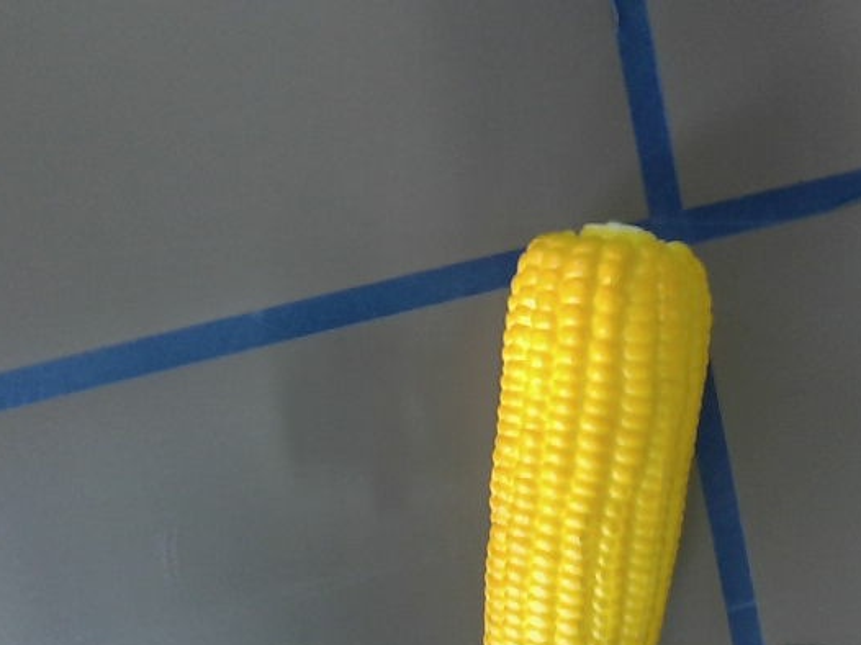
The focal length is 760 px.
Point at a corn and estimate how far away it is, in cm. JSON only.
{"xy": [606, 334], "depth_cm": 17.1}
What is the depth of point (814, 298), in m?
0.222
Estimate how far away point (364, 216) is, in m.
0.205
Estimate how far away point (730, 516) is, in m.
0.230
